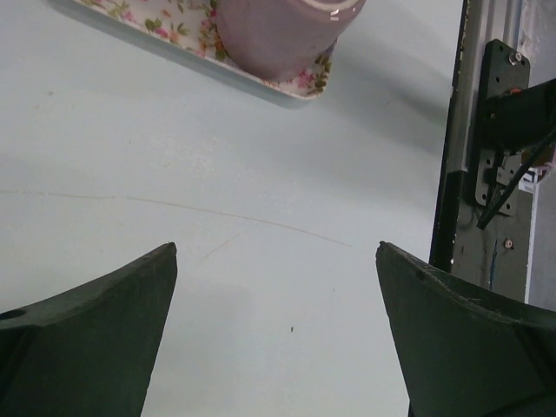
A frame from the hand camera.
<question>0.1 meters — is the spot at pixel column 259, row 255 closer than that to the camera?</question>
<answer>No</answer>
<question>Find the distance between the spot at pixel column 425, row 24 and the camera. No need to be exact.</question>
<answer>The spot at pixel column 425, row 24 sits about 0.37 meters away.</answer>
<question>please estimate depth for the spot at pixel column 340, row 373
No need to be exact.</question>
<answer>The spot at pixel column 340, row 373 sits about 0.30 meters away.</answer>
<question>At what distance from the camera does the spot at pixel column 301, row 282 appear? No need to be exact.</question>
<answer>I'd say 0.29 meters.</answer>
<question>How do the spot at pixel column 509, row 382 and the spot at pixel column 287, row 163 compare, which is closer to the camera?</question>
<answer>The spot at pixel column 509, row 382 is the nearer one.</answer>
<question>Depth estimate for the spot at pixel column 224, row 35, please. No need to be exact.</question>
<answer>About 0.26 meters.</answer>
